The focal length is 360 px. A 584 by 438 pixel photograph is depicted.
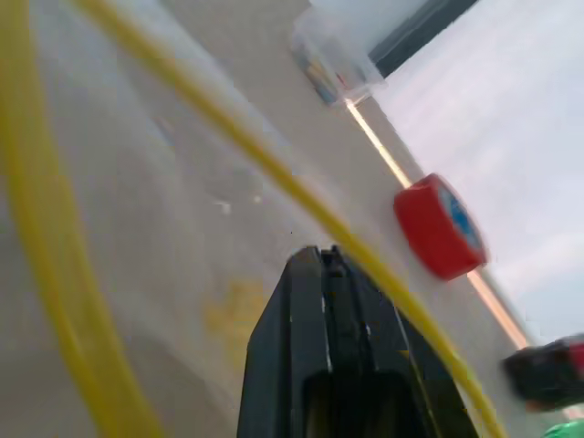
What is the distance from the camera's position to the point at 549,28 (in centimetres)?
57.8

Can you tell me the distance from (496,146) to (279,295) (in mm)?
700

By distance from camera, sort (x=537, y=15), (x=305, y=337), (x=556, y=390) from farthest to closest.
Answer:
(x=537, y=15)
(x=556, y=390)
(x=305, y=337)

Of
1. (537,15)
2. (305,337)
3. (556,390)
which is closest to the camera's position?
(305,337)

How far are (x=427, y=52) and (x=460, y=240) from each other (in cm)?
49.4

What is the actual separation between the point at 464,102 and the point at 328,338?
71.7cm

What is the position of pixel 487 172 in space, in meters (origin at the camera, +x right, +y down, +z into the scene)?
(0.369, -0.088, 0.655)

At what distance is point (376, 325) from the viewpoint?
65 millimetres

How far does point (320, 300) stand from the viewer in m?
0.070

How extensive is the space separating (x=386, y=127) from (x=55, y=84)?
0.451m

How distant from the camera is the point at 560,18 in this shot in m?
0.569

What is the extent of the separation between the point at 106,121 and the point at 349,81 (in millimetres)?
316

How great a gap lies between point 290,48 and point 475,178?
47.2 cm

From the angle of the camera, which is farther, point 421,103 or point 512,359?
point 421,103

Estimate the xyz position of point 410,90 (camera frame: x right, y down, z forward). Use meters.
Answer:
(0.244, -0.257, 0.708)

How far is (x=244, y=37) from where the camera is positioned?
297mm

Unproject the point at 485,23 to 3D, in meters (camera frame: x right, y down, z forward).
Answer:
(0.350, -0.347, 0.623)

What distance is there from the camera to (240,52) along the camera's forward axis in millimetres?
280

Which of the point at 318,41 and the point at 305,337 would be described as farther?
the point at 318,41

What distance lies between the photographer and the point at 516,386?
35.9 centimetres

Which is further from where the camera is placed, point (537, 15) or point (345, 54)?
point (537, 15)

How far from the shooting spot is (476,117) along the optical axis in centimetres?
65.2

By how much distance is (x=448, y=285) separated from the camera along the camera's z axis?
0.385 metres
